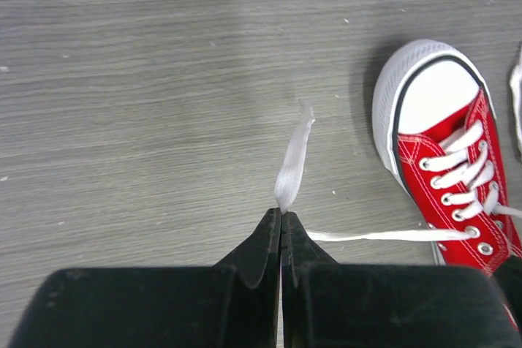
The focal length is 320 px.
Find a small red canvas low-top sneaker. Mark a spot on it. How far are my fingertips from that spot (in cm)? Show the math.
Where the fingertips would meet: at (278, 215), depth ≈ 14.9 cm
Small red canvas low-top sneaker: at (434, 116), depth ≈ 22.3 cm
Ahead = object depth - fingertip depth = 22.3 - 14.9 = 7.4 cm
Right of the fingertips ≈ 11.0 cm
Down from the fingertips ≈ -6.1 cm
Straight-line distance = √(ahead² + right² + down²) = √(7.4² + 11.0² + (-6.1)²) = 14.6 cm
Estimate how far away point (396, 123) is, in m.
0.221
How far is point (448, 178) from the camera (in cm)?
22.7
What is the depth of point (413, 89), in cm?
21.6
